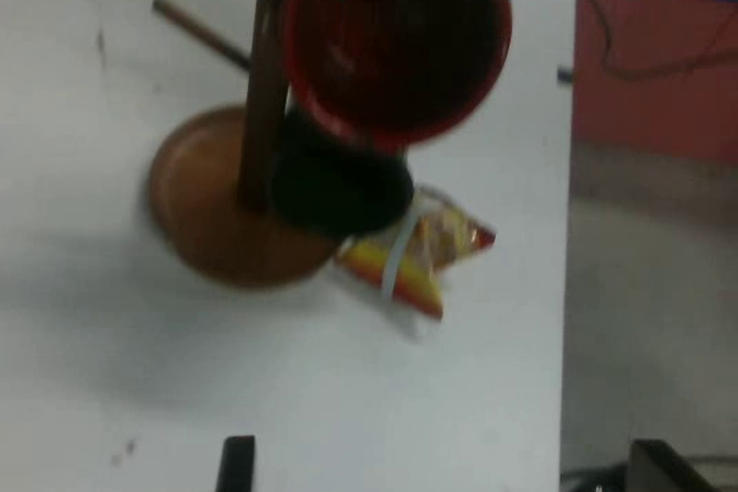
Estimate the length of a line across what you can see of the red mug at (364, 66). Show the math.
Actual span ≈ 9.4 cm
Edge pixels: (285, 66), (503, 66)
Apparent span = 503 - 285 = 218 px
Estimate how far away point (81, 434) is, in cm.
51.6
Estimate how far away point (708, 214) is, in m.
1.358
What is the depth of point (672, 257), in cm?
131.3
